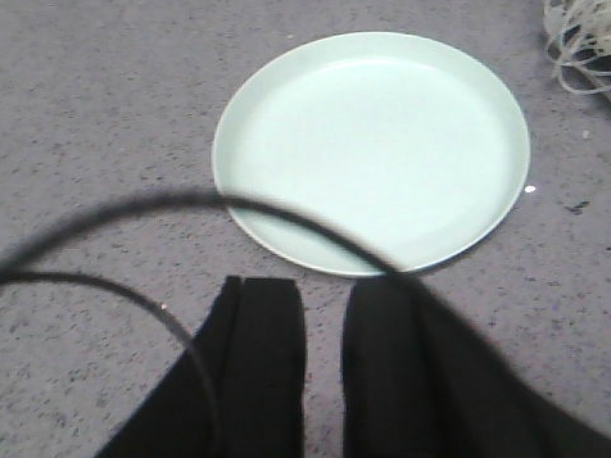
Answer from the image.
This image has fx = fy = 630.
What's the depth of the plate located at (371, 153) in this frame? 38.7 centimeters
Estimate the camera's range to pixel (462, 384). 8.1 centimeters
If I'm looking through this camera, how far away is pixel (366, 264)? 33.8 centimeters
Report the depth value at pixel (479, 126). 38.5 centimeters
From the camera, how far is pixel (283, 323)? 9.7 centimeters
